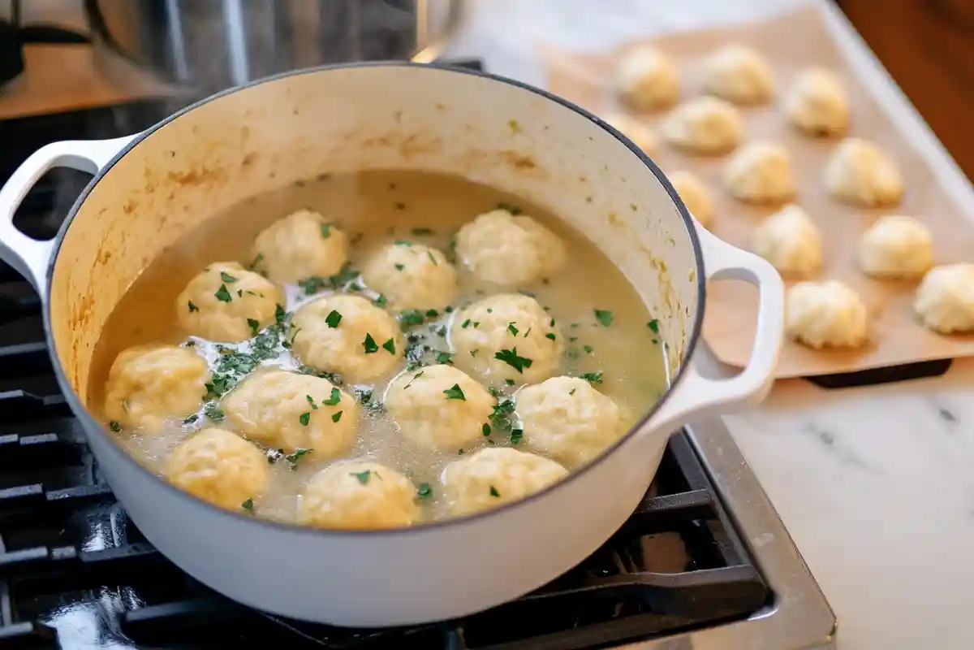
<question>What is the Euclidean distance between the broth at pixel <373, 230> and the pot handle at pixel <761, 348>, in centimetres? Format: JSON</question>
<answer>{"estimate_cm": 26.8}</answer>
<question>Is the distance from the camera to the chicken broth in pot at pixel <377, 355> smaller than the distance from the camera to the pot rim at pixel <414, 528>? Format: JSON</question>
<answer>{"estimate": false}</answer>
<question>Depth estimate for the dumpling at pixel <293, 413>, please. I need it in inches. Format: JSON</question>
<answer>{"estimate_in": 24.5}</answer>
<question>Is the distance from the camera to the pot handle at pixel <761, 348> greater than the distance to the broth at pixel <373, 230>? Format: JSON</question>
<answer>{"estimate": false}</answer>
